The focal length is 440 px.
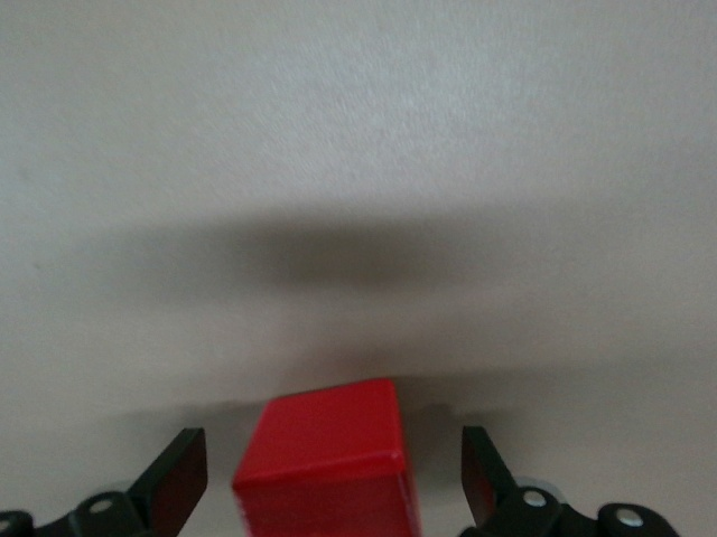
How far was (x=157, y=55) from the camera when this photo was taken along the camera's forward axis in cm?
13.9

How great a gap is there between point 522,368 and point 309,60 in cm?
13.1

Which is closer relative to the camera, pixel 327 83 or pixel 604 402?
pixel 327 83

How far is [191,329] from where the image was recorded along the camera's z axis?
0.159m

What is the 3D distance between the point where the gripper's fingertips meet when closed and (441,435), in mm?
41

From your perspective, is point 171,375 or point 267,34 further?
point 171,375

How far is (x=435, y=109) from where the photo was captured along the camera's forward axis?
14.2 cm

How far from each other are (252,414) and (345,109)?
11.6cm

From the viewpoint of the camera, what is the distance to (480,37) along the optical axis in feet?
0.452

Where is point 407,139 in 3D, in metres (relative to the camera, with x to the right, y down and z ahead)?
(0.015, -0.045, 0.144)

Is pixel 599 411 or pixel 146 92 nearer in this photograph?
pixel 146 92

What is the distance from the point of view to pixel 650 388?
0.531 feet

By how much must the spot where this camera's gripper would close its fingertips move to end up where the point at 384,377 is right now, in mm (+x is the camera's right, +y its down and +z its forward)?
(19, -23, -2)

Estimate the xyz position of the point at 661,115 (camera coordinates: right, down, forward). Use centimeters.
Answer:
(9.9, -5.2, 14.2)

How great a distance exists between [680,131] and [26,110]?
0.714 feet

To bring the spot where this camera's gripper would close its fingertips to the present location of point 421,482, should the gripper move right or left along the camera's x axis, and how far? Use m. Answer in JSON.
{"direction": "right", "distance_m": 0.034}

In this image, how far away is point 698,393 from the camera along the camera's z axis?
162 millimetres

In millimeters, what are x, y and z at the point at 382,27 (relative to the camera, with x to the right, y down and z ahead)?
(7, -78, 137)

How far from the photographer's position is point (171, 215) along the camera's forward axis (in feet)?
0.492

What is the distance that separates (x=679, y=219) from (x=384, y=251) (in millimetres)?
103

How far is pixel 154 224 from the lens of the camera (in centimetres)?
15.1

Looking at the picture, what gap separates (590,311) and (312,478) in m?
0.112

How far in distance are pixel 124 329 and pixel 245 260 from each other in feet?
0.174

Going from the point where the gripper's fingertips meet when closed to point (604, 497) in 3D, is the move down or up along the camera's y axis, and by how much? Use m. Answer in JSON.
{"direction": "down", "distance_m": 0.027}

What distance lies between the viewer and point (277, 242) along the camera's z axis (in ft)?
0.498
